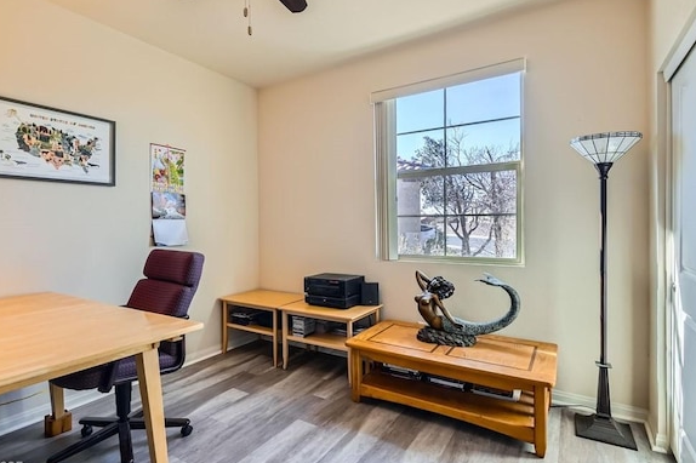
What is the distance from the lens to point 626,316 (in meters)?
2.19

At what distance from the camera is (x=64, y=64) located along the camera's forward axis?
231 centimetres

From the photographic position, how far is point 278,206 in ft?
12.0

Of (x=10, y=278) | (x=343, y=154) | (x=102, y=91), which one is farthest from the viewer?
(x=343, y=154)

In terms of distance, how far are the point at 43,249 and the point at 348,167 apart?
88.3 inches

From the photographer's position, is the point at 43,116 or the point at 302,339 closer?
the point at 43,116

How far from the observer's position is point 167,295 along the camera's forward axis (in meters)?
2.01

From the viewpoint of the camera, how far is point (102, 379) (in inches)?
64.3

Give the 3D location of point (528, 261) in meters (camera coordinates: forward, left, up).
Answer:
(2.46, -1.21, -0.20)

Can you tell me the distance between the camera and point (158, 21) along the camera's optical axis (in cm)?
245

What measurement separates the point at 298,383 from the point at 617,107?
2804mm

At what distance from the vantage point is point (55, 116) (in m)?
2.26

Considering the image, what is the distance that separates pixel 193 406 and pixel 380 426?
1220 mm

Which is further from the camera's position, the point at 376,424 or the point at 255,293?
the point at 255,293

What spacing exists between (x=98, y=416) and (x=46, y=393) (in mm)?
355

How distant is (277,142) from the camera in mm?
3638

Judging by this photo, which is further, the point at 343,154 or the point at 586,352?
the point at 343,154

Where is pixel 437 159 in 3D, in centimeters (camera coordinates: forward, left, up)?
(286, -70, 57)

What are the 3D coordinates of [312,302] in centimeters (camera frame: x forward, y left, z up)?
(300, 30, -59)

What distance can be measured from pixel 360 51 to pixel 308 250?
1803mm

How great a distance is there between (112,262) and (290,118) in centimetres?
200

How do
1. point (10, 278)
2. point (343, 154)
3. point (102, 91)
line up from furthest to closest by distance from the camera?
point (343, 154) > point (102, 91) > point (10, 278)

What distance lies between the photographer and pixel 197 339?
318 cm
